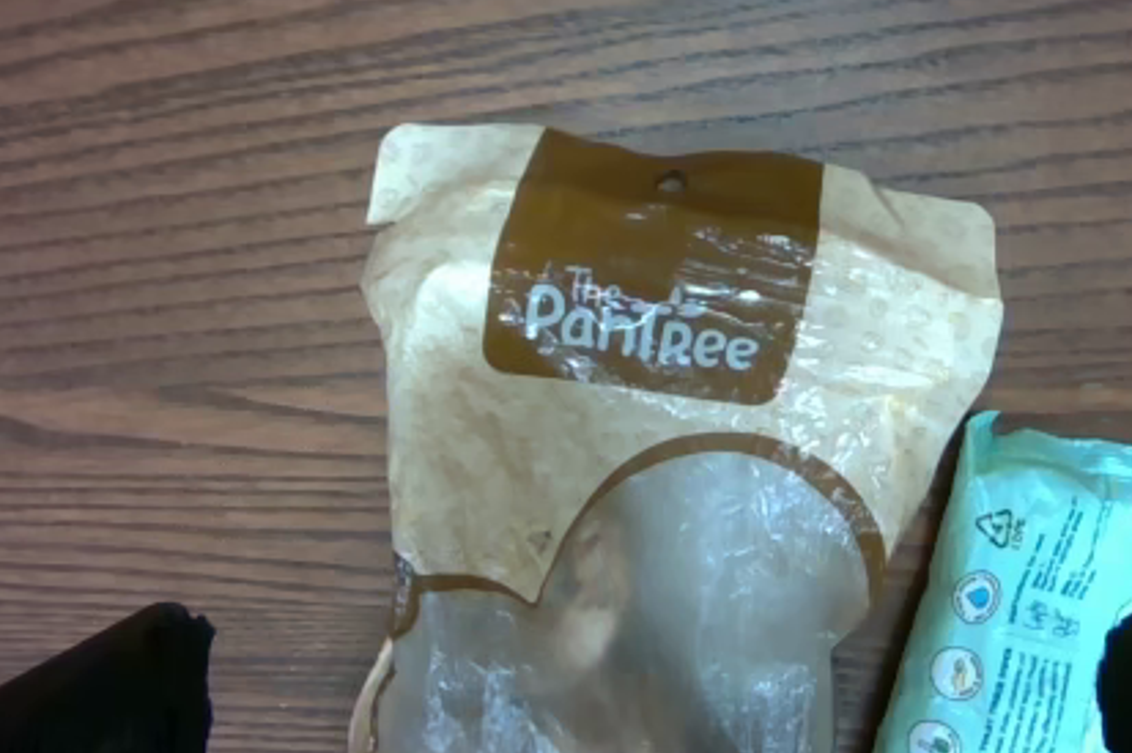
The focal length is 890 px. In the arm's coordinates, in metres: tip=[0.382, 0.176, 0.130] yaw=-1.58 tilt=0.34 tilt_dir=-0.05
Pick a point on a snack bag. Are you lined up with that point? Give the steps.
Snack bag: pixel (686, 387)
Going straight down, the gripper lands at: (673, 438)
Gap right in the picture ≈ 0.003 m
Gap up in the picture ≈ 0.012 m
Picture right, in the arm's axes = (cos(yaw), sin(yaw)) = (cos(-1.58), sin(-1.58)) = (-0.009, -1.000)
Picture up, in the arm's axes = (-sin(yaw), cos(yaw)) = (1.000, -0.009)
Move = gap right · picture right + gap up · picture up = 0.003 · (-0.009, -1.000) + 0.012 · (1.000, -0.009) = (0.012, -0.003) m
New position = tip + move = (0.382, 0.176) + (0.012, -0.003) = (0.394, 0.173) m
Length of the move = √(0.012² + (-0.003)²) = 0.012 m
Lined up (within 0.02 m)? 0.012 < 0.02, so yes
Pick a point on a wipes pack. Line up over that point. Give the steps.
Wipes pack: pixel (1056, 611)
Going straight down, the gripper lands at: (673, 438)
Gap right in the picture ≈ 0.091 m
Gap up in the picture ≈ -0.042 m
Picture right, in the arm's axes = (cos(yaw), sin(yaw)) = (cos(-1.58), sin(-1.58)) = (-0.009, -1.000)
Picture up, in the arm's axes = (-sin(yaw), cos(yaw)) = (1.000, -0.009)
Move = gap right · picture right + gap up · picture up = 0.091 · (-0.009, -1.000) + (-0.042) · (1.000, -0.009) = (-0.043, -0.091) m
New position = tip + move = (0.382, 0.176) + (-0.043, -0.091) = (0.339, 0.085) m
Length of the move = √((-0.043)² + (-0.091)²) = 0.101 m
Lined up before moving (within 0.02 m)? 0.101 ≥ 0.02, so no
